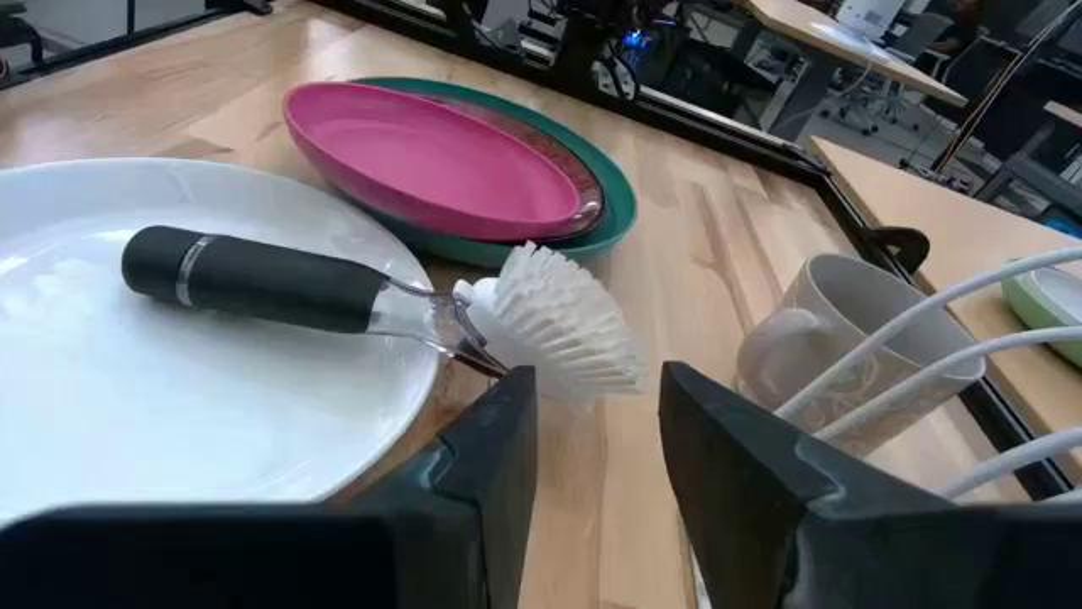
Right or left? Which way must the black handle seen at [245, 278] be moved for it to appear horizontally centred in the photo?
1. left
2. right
2

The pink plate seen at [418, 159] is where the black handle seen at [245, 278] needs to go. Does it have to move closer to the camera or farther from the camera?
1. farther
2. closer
1

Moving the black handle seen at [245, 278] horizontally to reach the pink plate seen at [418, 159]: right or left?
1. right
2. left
1

